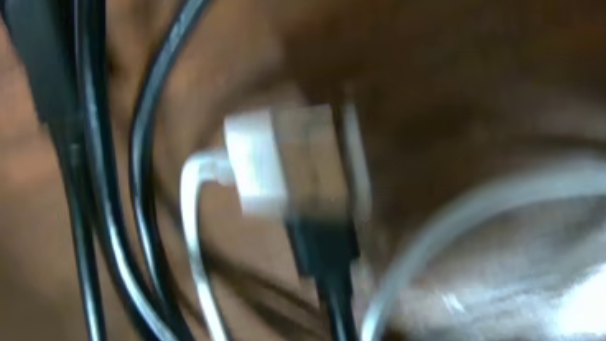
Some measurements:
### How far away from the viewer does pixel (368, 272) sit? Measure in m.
About 0.110 m

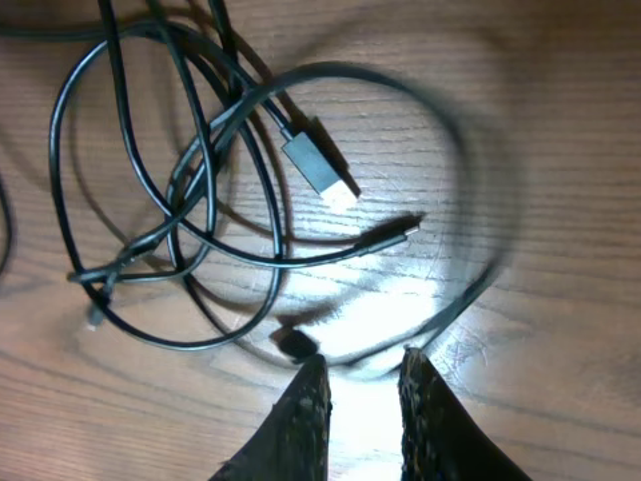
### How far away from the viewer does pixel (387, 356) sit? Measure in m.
About 0.223 m

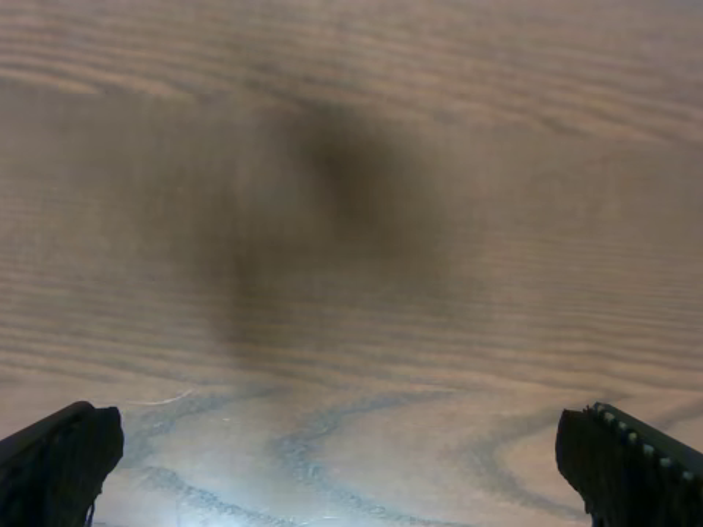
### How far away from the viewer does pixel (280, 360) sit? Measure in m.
About 0.279 m

